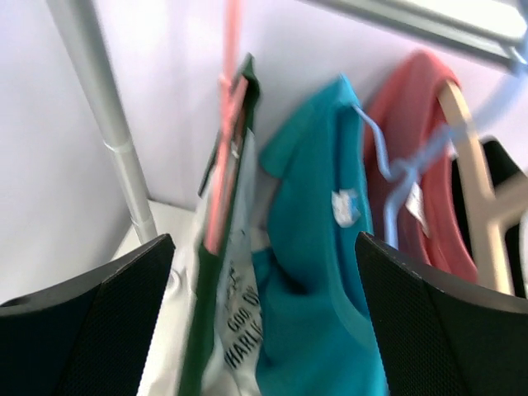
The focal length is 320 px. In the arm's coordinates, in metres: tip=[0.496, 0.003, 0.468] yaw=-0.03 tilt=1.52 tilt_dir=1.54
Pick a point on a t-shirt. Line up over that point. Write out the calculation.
T-shirt: pixel (406, 109)
Where the gripper would land: (239, 376)
Gap right in the picture: about 0.142 m
Gap up in the picture: about 0.179 m
Picture right, in the arm's axes = (cos(yaw), sin(yaw)) = (cos(-0.03), sin(-0.03)) = (1.000, -0.030)
Picture up, in the arm's axes = (-sin(yaw), cos(yaw)) = (0.030, 1.000)
Move = gap right * picture right + gap up * picture up = 0.142 * (1.000, -0.030) + 0.179 * (0.030, 1.000) = (0.147, 0.175) m
Target = tip + move = (0.496, 0.003) + (0.147, 0.175) = (0.643, 0.178) m
Length of the move = sqrt(0.147^2 + 0.175^2) = 0.229 m
Lined up before the move (within 0.02 m)? 0.229 >= 0.02, so no
